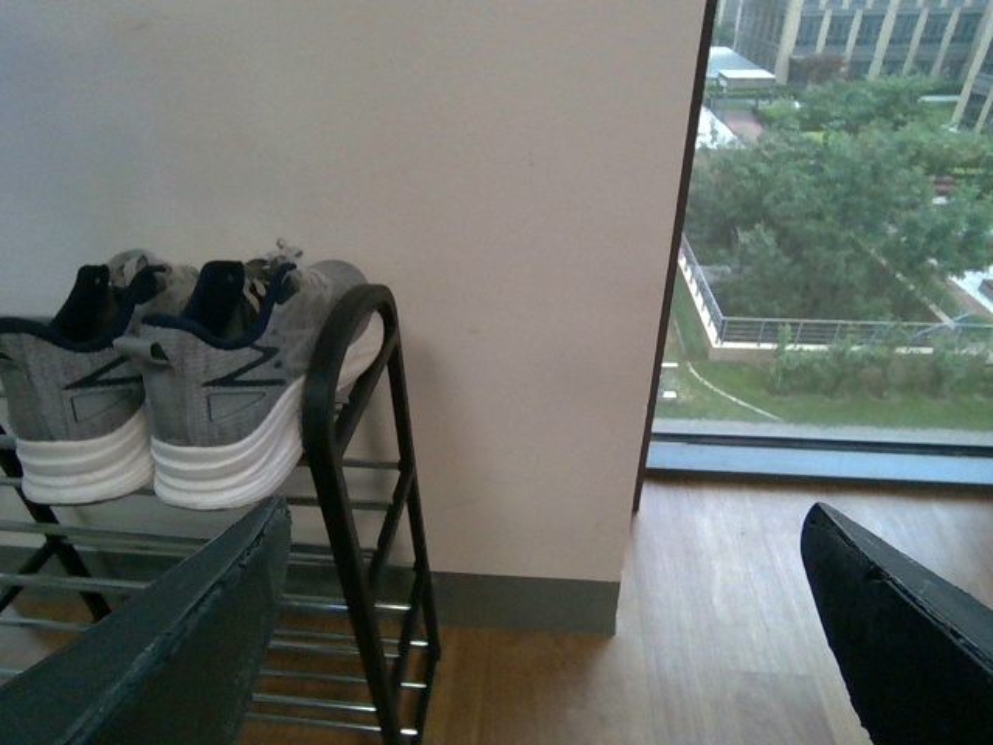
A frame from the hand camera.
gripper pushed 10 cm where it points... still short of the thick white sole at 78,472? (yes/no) yes
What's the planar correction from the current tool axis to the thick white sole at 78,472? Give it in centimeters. It's 26.0 cm to the left and 16.3 cm down.
